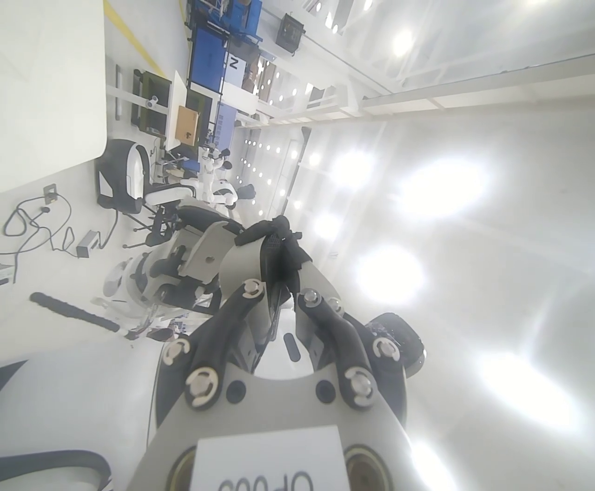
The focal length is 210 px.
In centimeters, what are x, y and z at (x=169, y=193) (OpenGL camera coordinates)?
(-130.6, 57.0, -232.8)

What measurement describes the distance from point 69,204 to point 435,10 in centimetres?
714.6

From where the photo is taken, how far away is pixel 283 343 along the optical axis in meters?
0.471

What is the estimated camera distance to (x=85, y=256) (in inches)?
77.86

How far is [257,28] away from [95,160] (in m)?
5.103

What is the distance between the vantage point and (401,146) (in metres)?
4.747

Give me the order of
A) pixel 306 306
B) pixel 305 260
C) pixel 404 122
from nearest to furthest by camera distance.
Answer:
pixel 306 306 < pixel 305 260 < pixel 404 122

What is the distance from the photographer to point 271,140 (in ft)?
23.314

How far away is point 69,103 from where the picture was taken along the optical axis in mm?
388

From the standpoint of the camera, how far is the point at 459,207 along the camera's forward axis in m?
3.986

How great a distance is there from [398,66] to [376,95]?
672 mm

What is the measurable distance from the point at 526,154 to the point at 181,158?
5767 mm

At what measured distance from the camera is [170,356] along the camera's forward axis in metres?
0.067

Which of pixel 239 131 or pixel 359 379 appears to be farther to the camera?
pixel 239 131

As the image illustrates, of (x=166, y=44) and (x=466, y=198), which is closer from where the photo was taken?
(x=166, y=44)

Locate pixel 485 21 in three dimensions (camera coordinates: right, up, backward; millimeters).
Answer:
(3723, 4169, -3879)

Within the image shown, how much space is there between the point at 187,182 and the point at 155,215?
94.2 cm

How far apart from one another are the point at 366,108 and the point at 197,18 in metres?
4.302

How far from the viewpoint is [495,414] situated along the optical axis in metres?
3.304

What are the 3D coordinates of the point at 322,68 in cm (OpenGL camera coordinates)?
(92.7, 444.6, -524.9)

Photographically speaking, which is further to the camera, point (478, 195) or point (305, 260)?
point (478, 195)

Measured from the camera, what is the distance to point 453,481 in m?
3.500

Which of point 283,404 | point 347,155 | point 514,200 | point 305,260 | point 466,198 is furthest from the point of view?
point 347,155
